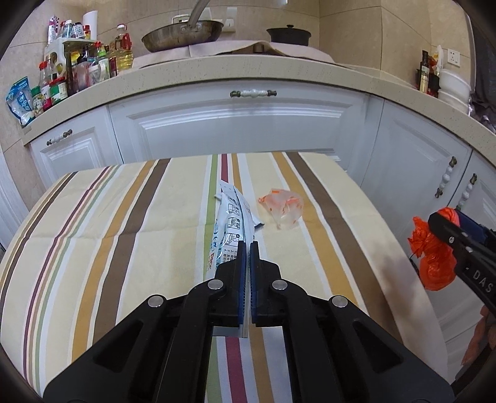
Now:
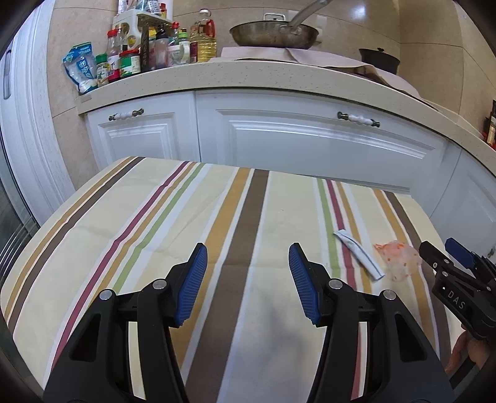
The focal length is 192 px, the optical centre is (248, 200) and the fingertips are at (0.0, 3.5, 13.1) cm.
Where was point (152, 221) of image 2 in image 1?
[79, 217]
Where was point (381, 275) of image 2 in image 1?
[256, 223]
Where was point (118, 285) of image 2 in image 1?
[57, 268]
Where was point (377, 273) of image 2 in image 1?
[251, 222]
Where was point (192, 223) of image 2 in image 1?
[105, 211]
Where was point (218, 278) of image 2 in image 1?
[116, 246]
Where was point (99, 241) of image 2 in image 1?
[46, 241]
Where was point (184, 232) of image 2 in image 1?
[99, 218]
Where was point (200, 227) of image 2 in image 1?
[109, 212]
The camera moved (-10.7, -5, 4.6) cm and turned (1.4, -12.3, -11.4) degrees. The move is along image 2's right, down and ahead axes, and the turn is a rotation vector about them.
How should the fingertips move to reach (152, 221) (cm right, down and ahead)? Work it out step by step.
Match in image 1: (79, 217)
Lens distortion: too large to triangulate
Estimated depth: about 26.1 cm
Right of the camera: about -14.5 cm
Down from the camera: about 3.2 cm
From the fingertips = (right, down, depth) - fingertips = (-14.5, 3.2, 26.1) - (0.0, 3.5, 13.1) = (-14.5, -0.3, 13.0) cm
If I closed now, would that point be between the fingertips? no
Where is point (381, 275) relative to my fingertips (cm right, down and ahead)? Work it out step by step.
Match in image 1: (256, 223)
Lens distortion: too large to triangulate
Estimated depth: about 17.6 cm
Right of the camera: about 16.0 cm
Down from the camera: about 9.0 cm
From the fingertips = (right, down, depth) - fingertips = (16.0, 9.0, 17.6) - (0.0, 3.5, 13.1) = (16.0, 5.5, 4.5) cm
If I closed now, would that point be between the fingertips? no
